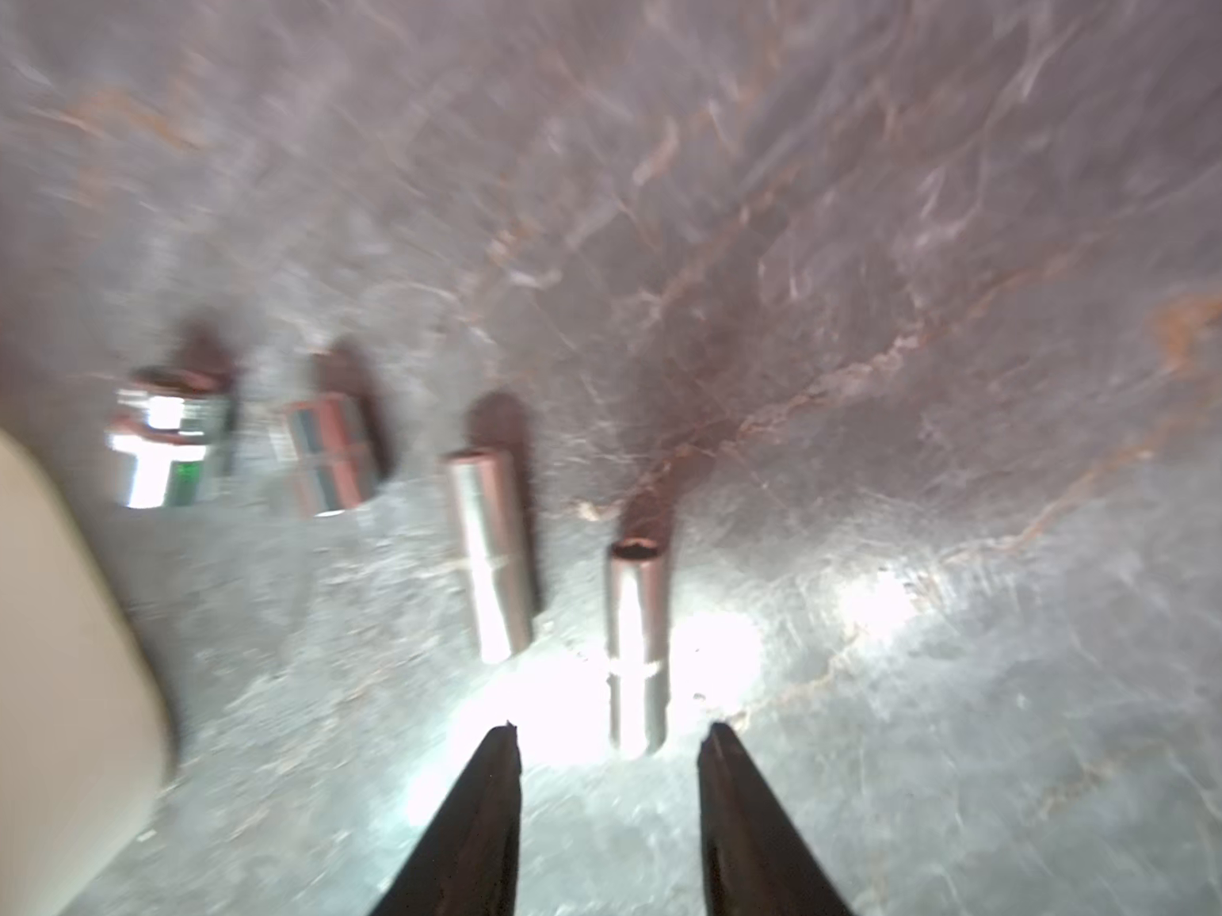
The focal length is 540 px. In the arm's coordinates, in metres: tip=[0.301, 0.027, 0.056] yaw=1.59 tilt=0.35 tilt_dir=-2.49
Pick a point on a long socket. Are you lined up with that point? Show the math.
Long socket: pixel (636, 640)
Spot straight below the gripper: (633, 662)
Offset right in the image: about 0.001 m
Offset up in the image: about 0.004 m
Image right, in the arm's axes = (cos(yaw), sin(yaw)) = (cos(1.59), sin(1.59)) = (-0.019, 1.000)
Image up, in the arm's axes = (-sin(yaw), cos(yaw)) = (-1.000, -0.019)
Move = offset right * image right + offset up * image up = 0.001 * (-0.019, 1.000) + 0.004 * (-1.000, -0.019) = (-0.004, 0.001) m
Target = tip + move = (0.301, 0.027) + (-0.004, 0.001) = (0.297, 0.028) m
Length of the move = sqrt((-0.004)^2 + 0.001^2) = 0.004 m
Lined up (within 0.02 m)? 0.004 < 0.02, so yes
